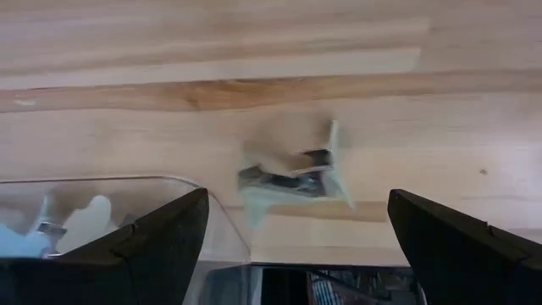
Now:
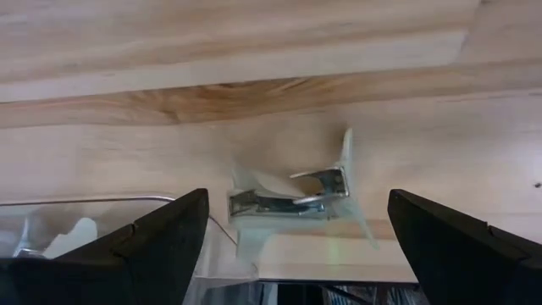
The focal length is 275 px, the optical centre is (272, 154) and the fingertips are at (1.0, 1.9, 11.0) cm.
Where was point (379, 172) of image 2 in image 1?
[358, 155]
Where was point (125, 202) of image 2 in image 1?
[140, 181]
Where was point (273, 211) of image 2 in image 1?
[272, 184]
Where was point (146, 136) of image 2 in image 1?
[169, 120]
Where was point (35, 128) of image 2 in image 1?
[71, 110]
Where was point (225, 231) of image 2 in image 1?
[227, 211]
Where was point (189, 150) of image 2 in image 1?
[205, 133]
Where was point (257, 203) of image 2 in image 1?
[259, 177]
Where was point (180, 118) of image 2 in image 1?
[201, 106]
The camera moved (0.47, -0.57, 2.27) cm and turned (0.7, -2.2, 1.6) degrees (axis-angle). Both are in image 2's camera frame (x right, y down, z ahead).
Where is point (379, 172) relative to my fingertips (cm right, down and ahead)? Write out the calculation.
Same point in image 1: (358, 155)
Lens distortion: small
Corrected for the turn = (358, 155) rotated by (-0.7, 2.2, -1.6) degrees = (370, 156)
Parallax in y = 156 - 172 = -16 px
Pixels from centre = 156 - 154 = 2 px
Depth = (focal length * move down - pixels from centre * move ahead) / parallax = (275 * (-0.57) - 2 * 2.27) / (-16) = (-156.75 - 4.54) / (-16) = -161.29 / (-16) = 10.1 cm
Right of the camera = (x - centre x) * depth / focal length = (379 - 272) * 10.1 / 275 = 3.9 cm
Down from the camera = (y - centre y) * depth / focal length = (172 - 154) * 10.1 / 275 = 0.7 cm
Offset = (right, down, depth) - fingertips = (3.9, 0.7, 10.1) - (1.0, 1.9, 11.0) = (2.9, -1.2, -0.9) cm
If I closed now, would that point be between the fingertips? maybe
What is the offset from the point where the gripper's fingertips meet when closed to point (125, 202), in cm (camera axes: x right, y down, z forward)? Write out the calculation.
Same point in image 1: (140, 181)
Lens distortion: small
Corrected for the turn = (140, 181) rotated by (-0.7, 2.2, -1.6) degrees = (153, 187)
Parallax in x = 153 - 125 = 28 px
Pixels from centre = 153 - 272 = -119 px
Depth = (focal length * move right - pixels from centre * move ahead) / parallax = (275 * 0.47 - (-119) * 2.27) / 28 = (129.25 - (-270.13)) / 28 = 399.38 / 28 = 14.3 cm
Right of the camera = (x - centre x) * depth / focal length = (125 - 272) * 14.3 / 275 = -7.6 cm
Down from the camera = (y - centre y) * depth / focal length = (202 - 154) * 14.3 / 275 = 2.5 cm
Offset = (right, down, depth) - fingertips = (-7.6, 2.5, 14.3) - (1.0, 1.9, 11.0) = (-8.6, 0.6, 3.3) cm
If I closed now, would that point be between the fingertips? no
